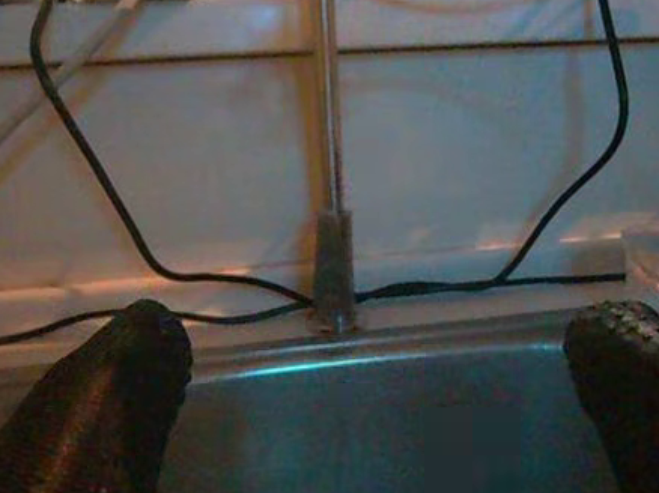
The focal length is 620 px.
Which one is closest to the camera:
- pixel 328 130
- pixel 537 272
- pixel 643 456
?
pixel 643 456

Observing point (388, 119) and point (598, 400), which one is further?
point (388, 119)

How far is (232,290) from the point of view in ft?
1.536

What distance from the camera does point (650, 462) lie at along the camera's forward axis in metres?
0.077

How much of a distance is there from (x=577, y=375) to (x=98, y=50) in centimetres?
39.3

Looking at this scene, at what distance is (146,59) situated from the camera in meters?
0.415

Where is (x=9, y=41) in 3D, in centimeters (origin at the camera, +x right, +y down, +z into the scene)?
(-20.5, -13.1, 39.9)

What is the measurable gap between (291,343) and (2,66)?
26.3cm

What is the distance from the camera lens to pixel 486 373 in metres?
0.417

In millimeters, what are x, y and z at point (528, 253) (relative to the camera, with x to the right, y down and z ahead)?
(166, 7, 511)

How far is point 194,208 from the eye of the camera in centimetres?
45.2

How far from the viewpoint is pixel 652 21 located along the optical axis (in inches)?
18.33

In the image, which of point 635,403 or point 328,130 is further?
point 328,130

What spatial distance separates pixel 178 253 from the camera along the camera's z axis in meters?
0.462

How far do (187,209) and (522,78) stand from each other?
27.1cm

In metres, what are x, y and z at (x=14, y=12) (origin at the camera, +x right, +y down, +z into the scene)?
(-0.202, -0.149, 0.400)

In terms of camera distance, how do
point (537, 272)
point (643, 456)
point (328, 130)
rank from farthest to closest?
point (537, 272)
point (328, 130)
point (643, 456)

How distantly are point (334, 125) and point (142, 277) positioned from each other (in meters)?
0.188

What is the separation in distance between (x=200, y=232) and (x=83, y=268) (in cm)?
9.4

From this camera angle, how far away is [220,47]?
1.382 feet

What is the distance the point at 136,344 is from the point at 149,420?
1.1 cm

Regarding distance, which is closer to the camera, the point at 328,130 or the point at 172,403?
the point at 172,403

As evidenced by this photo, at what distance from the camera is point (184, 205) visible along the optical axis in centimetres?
45.0
